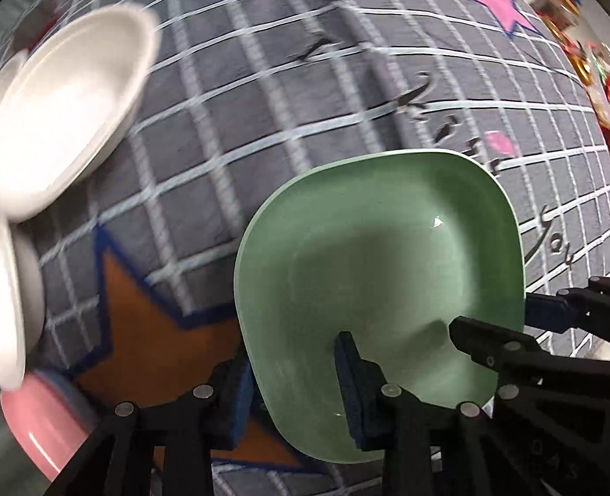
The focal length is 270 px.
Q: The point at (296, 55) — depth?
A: roughly 0.221 m
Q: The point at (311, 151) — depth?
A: roughly 0.224 m
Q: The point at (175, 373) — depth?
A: roughly 0.218 m
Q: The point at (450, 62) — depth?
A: roughly 0.227 m
